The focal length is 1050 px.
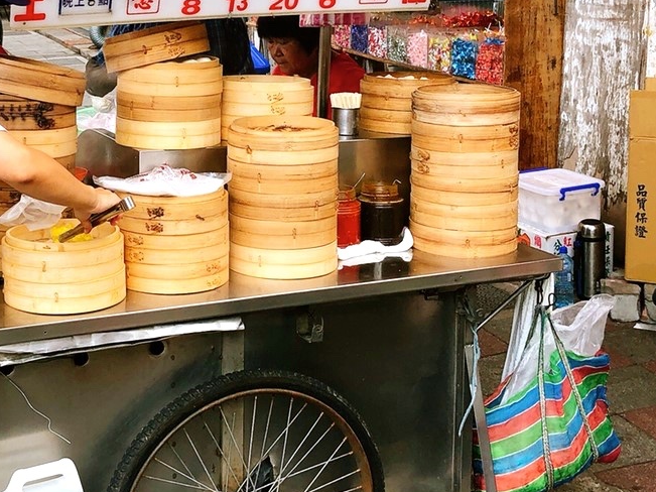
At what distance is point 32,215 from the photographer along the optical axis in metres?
3.12

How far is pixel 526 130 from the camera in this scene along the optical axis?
7.08 m

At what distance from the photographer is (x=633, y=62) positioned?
634 cm

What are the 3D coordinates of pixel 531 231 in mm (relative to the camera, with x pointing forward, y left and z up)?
(6360, -1179, 98)

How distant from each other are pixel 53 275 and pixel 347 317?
3.26 feet

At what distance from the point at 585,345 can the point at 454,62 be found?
5.23 meters

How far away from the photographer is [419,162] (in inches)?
141

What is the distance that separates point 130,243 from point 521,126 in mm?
4670

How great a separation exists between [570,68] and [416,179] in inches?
136

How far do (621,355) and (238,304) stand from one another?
332 cm

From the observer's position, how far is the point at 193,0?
3771mm

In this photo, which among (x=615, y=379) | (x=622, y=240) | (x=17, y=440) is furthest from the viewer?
(x=622, y=240)

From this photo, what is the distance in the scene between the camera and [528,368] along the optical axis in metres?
3.55

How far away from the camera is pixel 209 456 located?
129 inches

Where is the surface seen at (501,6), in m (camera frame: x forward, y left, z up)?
(8.41, -1.37, 1.91)

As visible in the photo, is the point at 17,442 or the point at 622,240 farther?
the point at 622,240

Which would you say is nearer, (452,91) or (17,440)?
(17,440)

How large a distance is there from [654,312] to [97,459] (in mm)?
3963

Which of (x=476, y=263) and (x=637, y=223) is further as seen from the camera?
(x=637, y=223)

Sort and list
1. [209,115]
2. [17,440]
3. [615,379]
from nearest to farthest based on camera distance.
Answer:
[17,440], [209,115], [615,379]

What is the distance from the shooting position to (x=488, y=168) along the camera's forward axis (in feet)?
11.4

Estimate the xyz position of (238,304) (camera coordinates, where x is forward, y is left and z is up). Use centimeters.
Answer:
(302, 26, -17)

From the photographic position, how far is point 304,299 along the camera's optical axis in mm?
3128
